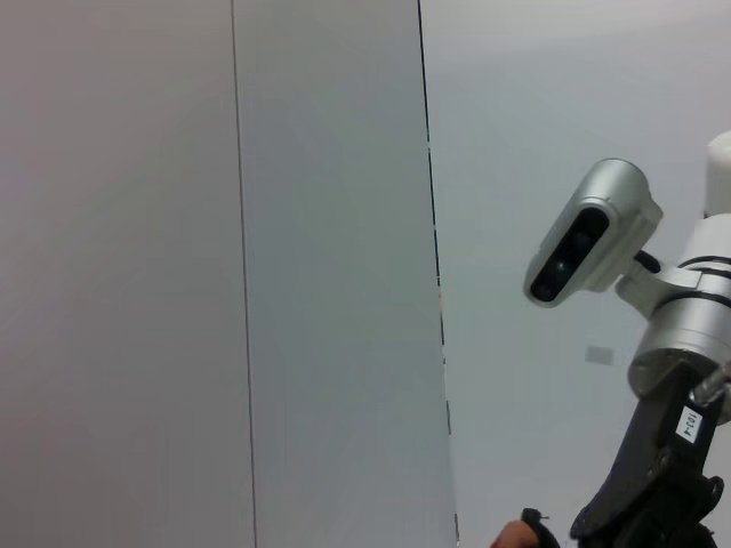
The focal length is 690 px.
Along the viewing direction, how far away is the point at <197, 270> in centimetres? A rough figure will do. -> 53 centimetres
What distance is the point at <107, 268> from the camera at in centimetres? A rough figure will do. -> 46 centimetres
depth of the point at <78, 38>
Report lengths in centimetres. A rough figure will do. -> 46 centimetres
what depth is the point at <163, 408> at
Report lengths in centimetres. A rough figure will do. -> 49 centimetres
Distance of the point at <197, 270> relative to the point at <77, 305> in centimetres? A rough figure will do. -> 11 centimetres
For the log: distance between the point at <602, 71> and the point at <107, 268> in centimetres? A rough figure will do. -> 60 centimetres
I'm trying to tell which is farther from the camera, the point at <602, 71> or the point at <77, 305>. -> The point at <602, 71>
